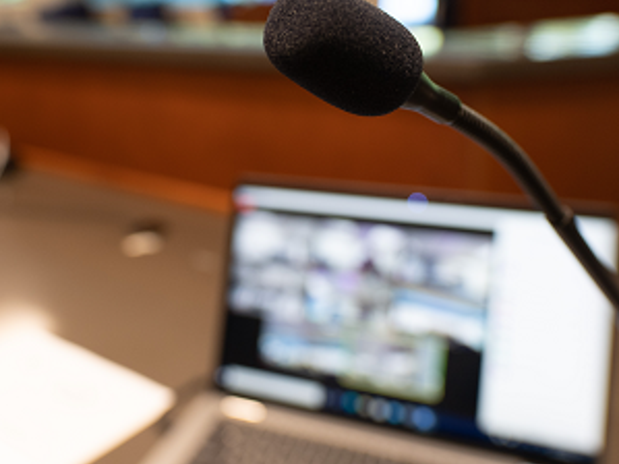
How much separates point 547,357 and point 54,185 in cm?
123

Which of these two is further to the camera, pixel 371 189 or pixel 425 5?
pixel 425 5

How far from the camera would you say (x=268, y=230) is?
0.77 metres

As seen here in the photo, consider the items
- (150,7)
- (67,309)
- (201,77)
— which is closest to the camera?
(67,309)

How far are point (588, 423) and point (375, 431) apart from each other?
0.19 m

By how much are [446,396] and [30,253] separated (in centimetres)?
81

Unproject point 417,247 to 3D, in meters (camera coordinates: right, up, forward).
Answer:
(0.11, -0.02, 0.72)

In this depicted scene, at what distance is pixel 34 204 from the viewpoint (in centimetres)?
144

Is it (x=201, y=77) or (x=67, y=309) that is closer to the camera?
(x=67, y=309)

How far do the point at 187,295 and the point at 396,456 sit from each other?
1.55ft

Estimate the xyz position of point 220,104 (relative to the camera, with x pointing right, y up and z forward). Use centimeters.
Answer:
(-18, 25, 134)

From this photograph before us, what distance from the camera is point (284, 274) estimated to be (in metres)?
0.76

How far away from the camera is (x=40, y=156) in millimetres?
1702

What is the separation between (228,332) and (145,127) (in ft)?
2.72

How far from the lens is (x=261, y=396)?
75cm

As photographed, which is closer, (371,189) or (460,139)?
(371,189)

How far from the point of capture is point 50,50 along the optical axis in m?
1.55

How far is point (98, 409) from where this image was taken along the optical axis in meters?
0.75

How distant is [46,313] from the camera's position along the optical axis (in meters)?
0.97

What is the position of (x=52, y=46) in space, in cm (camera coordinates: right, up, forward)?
(-59, 43, 154)

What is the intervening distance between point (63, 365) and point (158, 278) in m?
0.29

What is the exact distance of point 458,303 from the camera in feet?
2.30

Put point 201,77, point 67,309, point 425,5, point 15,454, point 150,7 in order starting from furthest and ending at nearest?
1. point 150,7
2. point 425,5
3. point 201,77
4. point 67,309
5. point 15,454
